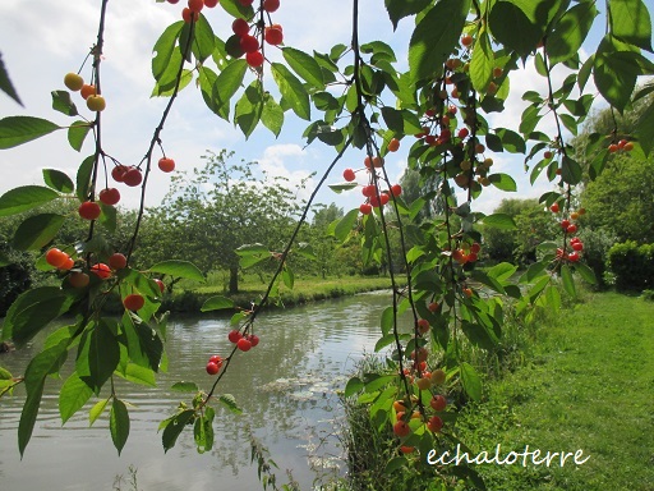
range to the cluster of cherries at pixel <372, 187>:
43.7 inches
the serrated leaf at pixel <119, 425> size along longest axis:
2.5 inches
the green leaf at pixel <30, 416> camera depth:
25.5 inches
